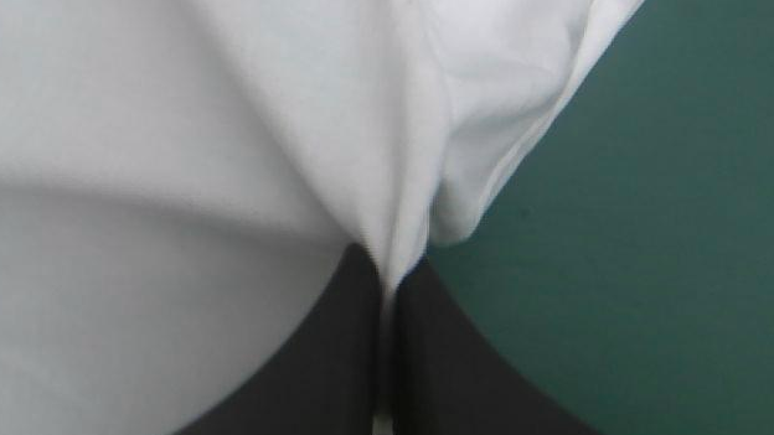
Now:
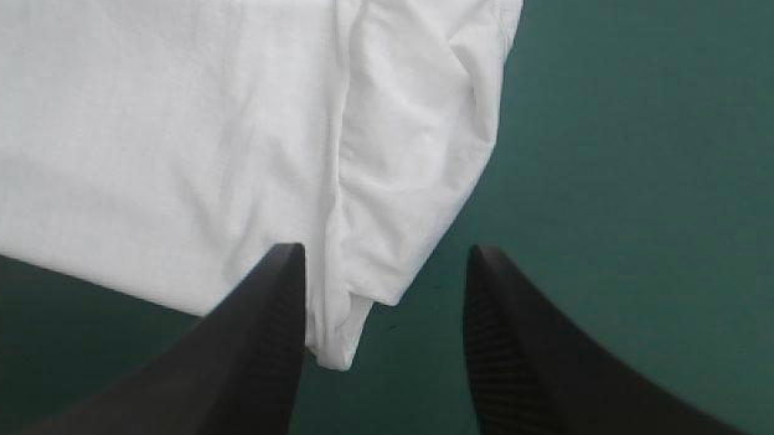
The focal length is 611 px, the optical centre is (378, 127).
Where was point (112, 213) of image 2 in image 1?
out of view
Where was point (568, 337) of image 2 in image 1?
on the gripper
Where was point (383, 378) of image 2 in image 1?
out of view
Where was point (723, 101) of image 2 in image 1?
out of view
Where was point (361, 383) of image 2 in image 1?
out of view
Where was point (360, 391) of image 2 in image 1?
out of view
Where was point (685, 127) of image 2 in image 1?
out of view
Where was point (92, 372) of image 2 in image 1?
out of view
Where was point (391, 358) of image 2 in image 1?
out of view
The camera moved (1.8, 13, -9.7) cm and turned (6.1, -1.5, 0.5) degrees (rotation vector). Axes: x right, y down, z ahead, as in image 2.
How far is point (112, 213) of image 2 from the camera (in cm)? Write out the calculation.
In image 1: out of view, so can't triangulate
Depth ≈ 33.0 cm
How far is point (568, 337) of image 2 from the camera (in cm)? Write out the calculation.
In image 1: it moves with the camera, so can't triangulate
Depth ≈ 8.6 cm
